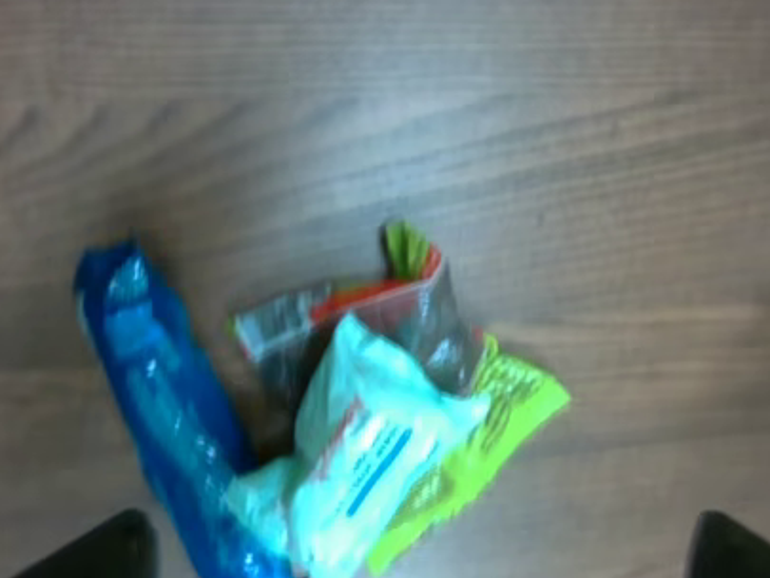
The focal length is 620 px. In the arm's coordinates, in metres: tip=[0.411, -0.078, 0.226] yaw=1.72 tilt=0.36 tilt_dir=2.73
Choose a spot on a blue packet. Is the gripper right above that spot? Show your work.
Blue packet: at (192, 447)
Spot straight below the gripper: (329, 344)
Offset right in the image ≈ -0.061 m
Offset up in the image ≈ -0.052 m
Image right, in the arm's axes = (cos(yaw), sin(yaw)) = (cos(1.72), sin(1.72)) = (-0.149, 0.989)
Image up, in the arm's axes = (-sin(yaw), cos(yaw)) = (-0.989, -0.149)
Move = offset right * image right + offset up * image up = -0.061 * (-0.149, 0.989) + (-0.052) * (-0.989, -0.149) = (0.061, -0.053) m
New position = tip + move = (0.411, -0.078) + (0.061, -0.053) = (0.472, -0.131) m
Length of the move = sqrt(0.061^2 + (-0.053)^2) = 0.081 m
Lined up (within 0.02 m)? 0.081 >= 0.02, so no
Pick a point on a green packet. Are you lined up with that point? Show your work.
Green packet: at (531, 398)
Spot straight below the gripper: (329, 344)
Offset right in the image ≈ 0.112 m
Offset up in the image ≈ -0.041 m
Image right, in the arm's axes = (cos(yaw), sin(yaw)) = (cos(1.72), sin(1.72)) = (-0.149, 0.989)
Image up, in the arm's axes = (-sin(yaw), cos(yaw)) = (-0.989, -0.149)
Move = offset right * image right + offset up * image up = 0.112 * (-0.149, 0.989) + (-0.041) * (-0.989, -0.149) = (0.024, 0.117) m
New position = tip + move = (0.411, -0.078) + (0.024, 0.117) = (0.435, 0.039) m
Length of the move = sqrt(0.024^2 + 0.117^2) = 0.119 m
Lined up (within 0.02 m)? 0.119 >= 0.02, so no
